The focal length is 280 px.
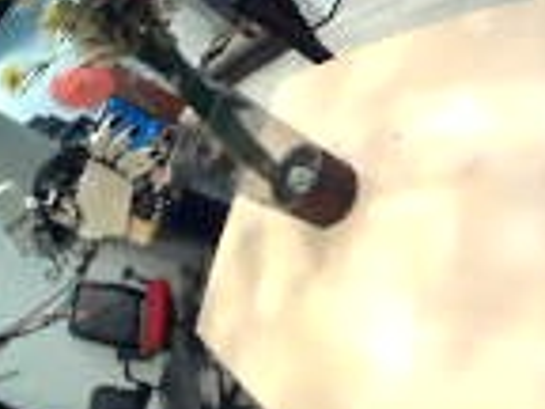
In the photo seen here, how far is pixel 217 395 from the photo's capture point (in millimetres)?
1907

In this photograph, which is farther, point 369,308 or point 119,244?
point 119,244

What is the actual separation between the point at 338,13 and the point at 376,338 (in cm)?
290.5

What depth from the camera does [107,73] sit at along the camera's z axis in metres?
2.825

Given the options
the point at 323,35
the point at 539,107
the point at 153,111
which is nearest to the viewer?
the point at 539,107

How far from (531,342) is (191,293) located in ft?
8.557

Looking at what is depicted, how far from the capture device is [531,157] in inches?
8.87

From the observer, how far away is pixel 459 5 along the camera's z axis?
120.6 cm

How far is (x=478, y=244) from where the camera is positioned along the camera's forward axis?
0.254m

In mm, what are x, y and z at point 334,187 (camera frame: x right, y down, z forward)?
(90, -25, 407)

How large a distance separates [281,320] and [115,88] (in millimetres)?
3401

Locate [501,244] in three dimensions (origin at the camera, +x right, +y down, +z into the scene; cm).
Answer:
(23.7, 4.5, 23.3)

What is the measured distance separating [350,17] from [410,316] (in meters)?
2.635

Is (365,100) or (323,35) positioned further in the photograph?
(323,35)

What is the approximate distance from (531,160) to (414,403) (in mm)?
312

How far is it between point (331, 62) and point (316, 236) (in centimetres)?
44.8

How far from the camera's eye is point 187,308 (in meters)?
2.463

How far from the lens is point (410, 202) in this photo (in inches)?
13.71

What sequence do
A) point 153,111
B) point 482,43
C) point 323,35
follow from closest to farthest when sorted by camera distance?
point 482,43
point 323,35
point 153,111

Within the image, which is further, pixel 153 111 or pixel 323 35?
pixel 153 111

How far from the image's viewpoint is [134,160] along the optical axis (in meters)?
0.492

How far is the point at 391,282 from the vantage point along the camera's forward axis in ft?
1.095

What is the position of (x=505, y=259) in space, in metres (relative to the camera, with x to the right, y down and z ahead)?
(0.236, 0.061, 0.225)
